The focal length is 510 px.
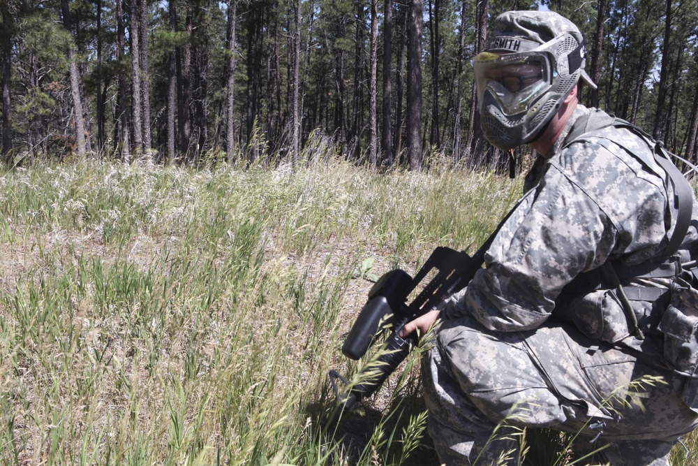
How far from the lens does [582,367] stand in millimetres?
1702

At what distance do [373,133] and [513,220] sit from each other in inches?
771

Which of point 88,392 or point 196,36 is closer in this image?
point 88,392

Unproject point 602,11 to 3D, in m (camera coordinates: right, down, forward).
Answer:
(7.71, -6.74, 15.62)

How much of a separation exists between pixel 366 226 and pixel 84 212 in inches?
85.7

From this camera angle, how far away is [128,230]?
11.1 feet

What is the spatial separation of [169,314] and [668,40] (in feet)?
84.1

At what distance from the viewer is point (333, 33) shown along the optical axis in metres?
30.7

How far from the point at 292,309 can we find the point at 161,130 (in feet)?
132

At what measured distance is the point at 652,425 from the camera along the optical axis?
66.5 inches

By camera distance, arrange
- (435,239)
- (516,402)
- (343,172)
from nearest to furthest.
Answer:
(516,402), (435,239), (343,172)

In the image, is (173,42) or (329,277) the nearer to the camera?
(329,277)

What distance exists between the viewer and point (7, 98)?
1811 cm

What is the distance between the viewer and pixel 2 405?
1.56m

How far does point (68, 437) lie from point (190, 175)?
389 cm

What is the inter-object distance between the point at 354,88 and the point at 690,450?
130 ft

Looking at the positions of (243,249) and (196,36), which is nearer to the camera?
(243,249)

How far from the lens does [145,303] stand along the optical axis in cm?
231

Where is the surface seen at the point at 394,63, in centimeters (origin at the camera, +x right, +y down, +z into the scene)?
(326, -1209, 3653)

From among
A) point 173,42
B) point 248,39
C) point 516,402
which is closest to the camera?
point 516,402

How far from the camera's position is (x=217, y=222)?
3.33 m

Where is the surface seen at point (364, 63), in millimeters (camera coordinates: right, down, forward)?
(1053, -11372, 34375)

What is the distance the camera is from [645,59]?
96.2 ft
